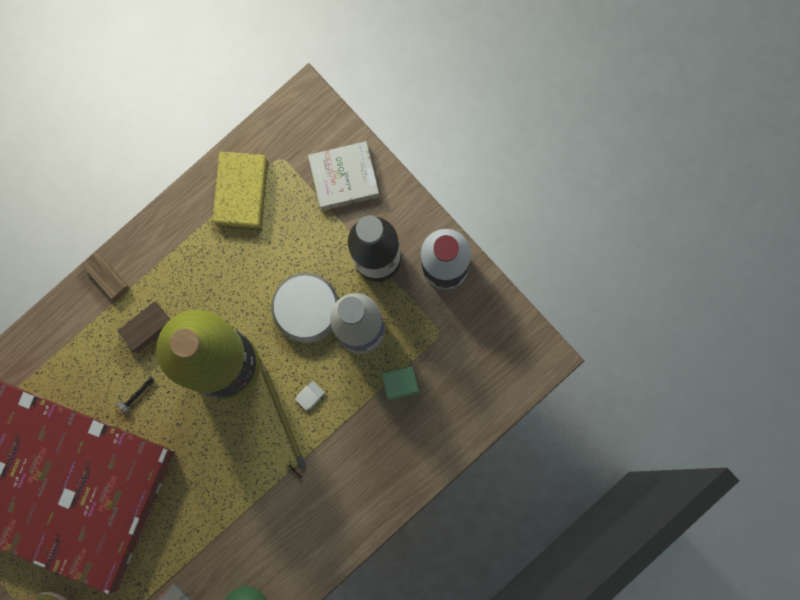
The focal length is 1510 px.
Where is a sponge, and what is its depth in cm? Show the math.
Position in the image: (240, 190)
Edge pixels: (236, 227), (243, 153)
Span in the image = √((243 − 236)² + (227 − 153)²) = 74 px
Real span ≈ 9.5 cm
Depth = focal length × real span ÷ span in the image = 1510 × 9.5 ÷ 74 = 193.9 cm
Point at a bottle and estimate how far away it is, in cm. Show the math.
Position in the image: (374, 248)
Edge pixels: (350, 253), (398, 243)
Span in the image = √((398 − 350)² + (253 − 243)²) = 49 px
Real span ≈ 5.7 cm
Depth = focal length × real span ÷ span in the image = 1510 × 5.7 ÷ 49 = 175.7 cm
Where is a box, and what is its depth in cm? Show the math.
Position in the image: (343, 176)
Edge pixels: (314, 183), (372, 169)
Span in the image = √((372 − 314)² + (183 − 169)²) = 60 px
Real span ≈ 7.6 cm
Depth = focal length × real span ÷ span in the image = 1510 × 7.6 ÷ 60 = 191.3 cm
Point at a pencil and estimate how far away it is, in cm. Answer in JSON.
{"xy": [282, 416], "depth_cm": 189.0}
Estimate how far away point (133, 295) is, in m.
1.920
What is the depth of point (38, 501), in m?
1.838
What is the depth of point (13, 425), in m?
1.850
